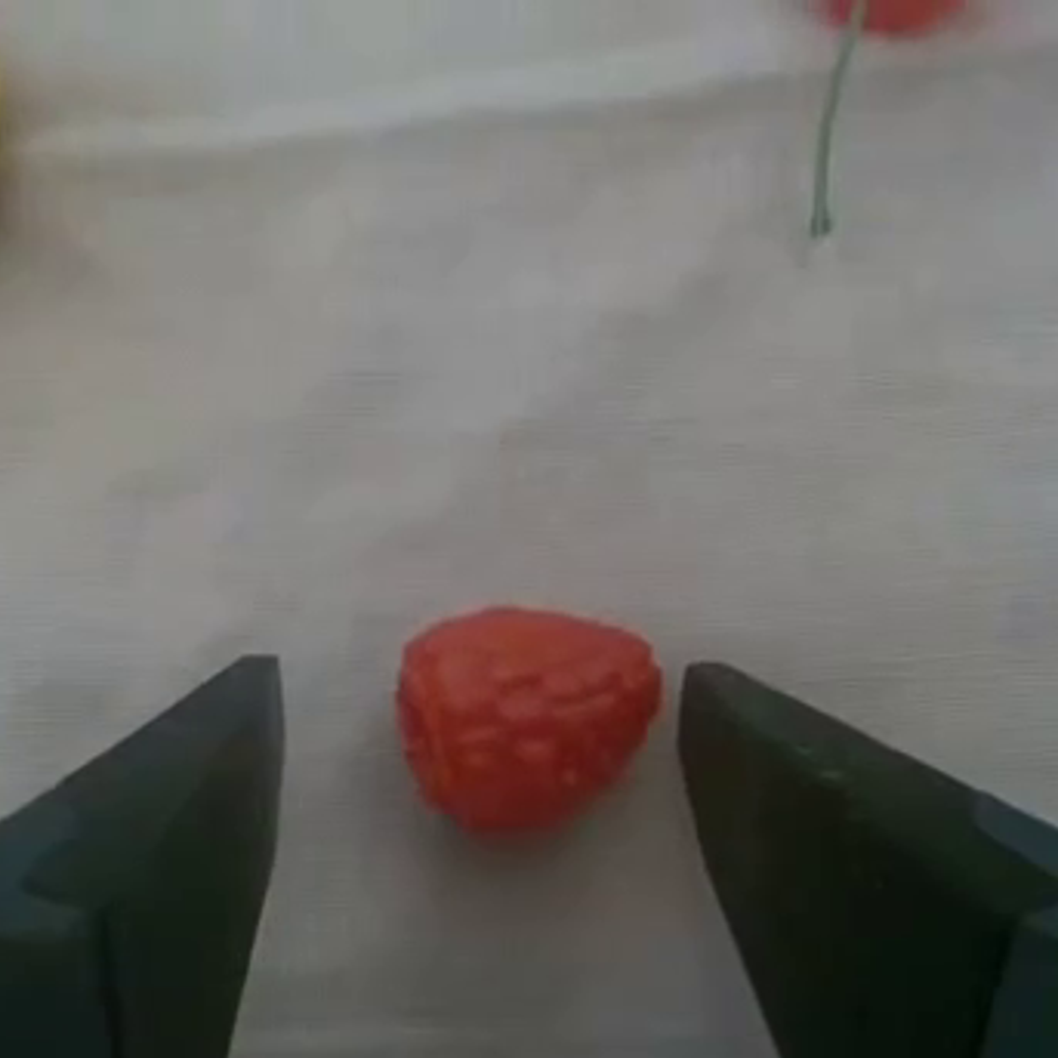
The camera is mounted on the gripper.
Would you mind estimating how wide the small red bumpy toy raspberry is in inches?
about 1.1 in

